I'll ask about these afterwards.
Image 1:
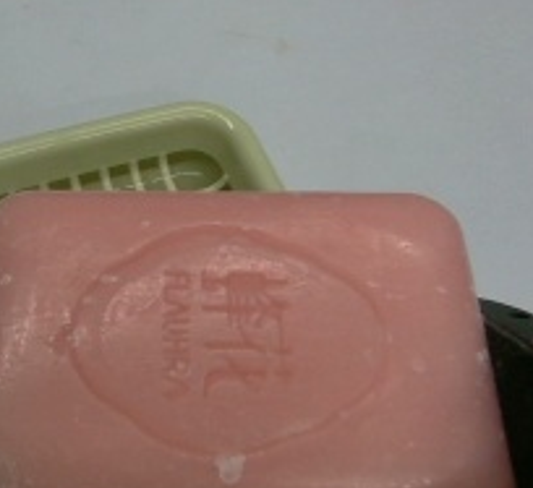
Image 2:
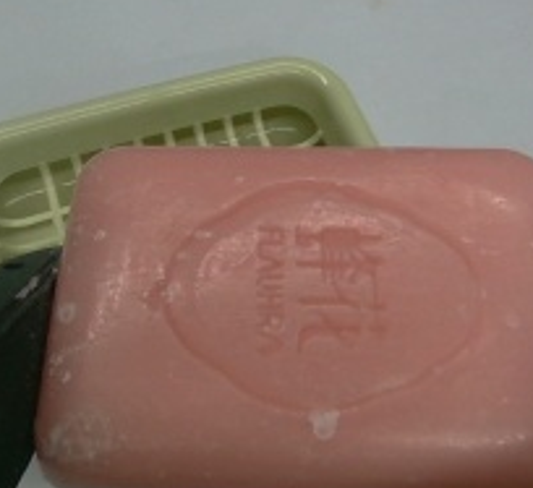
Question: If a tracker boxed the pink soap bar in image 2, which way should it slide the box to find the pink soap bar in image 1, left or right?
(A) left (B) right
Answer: (A)

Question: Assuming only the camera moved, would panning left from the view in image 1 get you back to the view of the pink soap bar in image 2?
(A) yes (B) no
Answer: (A)

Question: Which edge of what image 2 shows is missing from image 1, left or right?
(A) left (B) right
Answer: (A)

